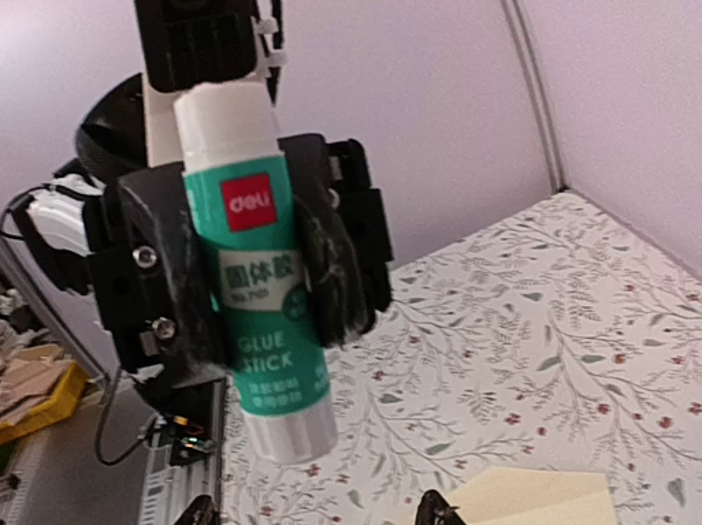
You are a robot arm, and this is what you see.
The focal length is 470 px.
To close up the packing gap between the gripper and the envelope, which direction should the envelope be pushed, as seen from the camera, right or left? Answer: Left
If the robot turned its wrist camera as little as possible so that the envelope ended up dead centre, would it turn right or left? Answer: Right
